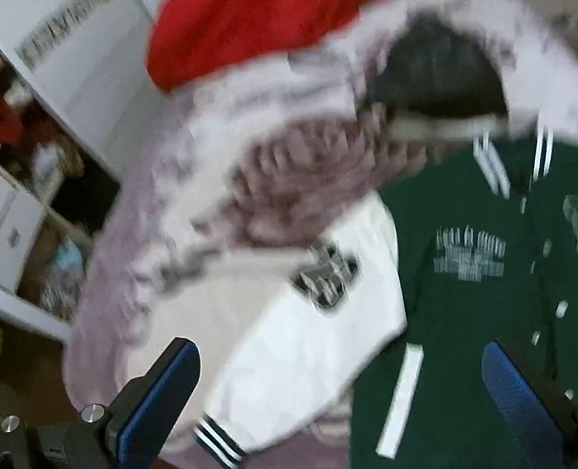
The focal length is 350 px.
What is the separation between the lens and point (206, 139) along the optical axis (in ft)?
3.114

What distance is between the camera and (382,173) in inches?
25.21

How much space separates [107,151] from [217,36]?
1.090m

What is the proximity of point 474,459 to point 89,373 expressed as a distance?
86.2cm

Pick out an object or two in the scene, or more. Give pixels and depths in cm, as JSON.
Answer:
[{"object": "jacket", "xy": [493, 308], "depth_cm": 42.4}]

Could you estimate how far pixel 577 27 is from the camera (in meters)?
1.181

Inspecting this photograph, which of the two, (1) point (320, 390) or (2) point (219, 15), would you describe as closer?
(1) point (320, 390)

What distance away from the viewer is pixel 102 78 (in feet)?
5.683

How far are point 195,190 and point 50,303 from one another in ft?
3.725

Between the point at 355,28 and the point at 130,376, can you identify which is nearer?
the point at 130,376

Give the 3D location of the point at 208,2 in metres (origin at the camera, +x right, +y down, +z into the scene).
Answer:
(-0.346, -0.886, 1.081)

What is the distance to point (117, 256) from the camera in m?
0.883

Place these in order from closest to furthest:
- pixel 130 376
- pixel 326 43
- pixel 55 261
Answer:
pixel 130 376 < pixel 326 43 < pixel 55 261

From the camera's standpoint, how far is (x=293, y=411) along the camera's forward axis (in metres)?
0.479

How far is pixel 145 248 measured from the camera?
2.729ft

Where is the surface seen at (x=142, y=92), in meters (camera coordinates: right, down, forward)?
(-1.020, -0.947, 2.041)

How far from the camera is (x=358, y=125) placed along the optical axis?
731 millimetres

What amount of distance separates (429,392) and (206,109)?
100.0cm
